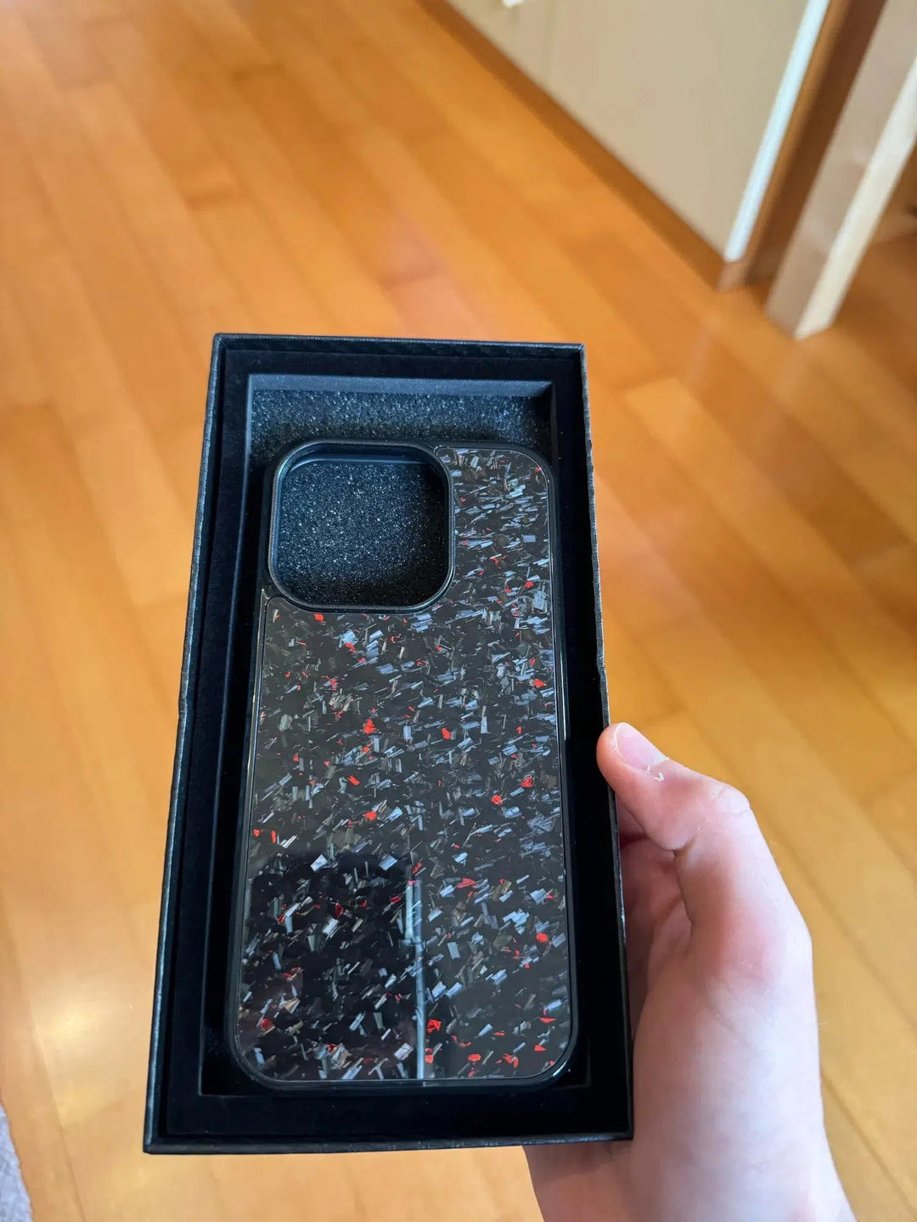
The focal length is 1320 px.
Operator: Next, the distance between the black gift box near column 218, row 714 and the phone case near column 410, row 816. (in mm)
Robot: 51 millimeters
Operator: Depth of the black gift box near column 218, row 714 from the viewer in mm?
Robot: 307 millimeters
Operator: Compute the depth of the phone case near column 410, row 816 in camera coordinates. (in mm)
Robot: 299 millimeters
Operator: Does point column 335, row 458 lie beyond 140 millimeters of the camera? Write 1 for yes and 0 for no.
Robot: 1
Operator: How long would a straight line from point column 732, row 951 to point column 96, row 986 be in mm?
Robot: 243 millimeters
Operator: Figure out whether point column 96, row 986 or point column 732, row 951 is nearer the camera.
Robot: point column 732, row 951
Operator: If I'm looking through this camera, how far away is point column 406, row 872 in mm?
Robot: 295 millimeters
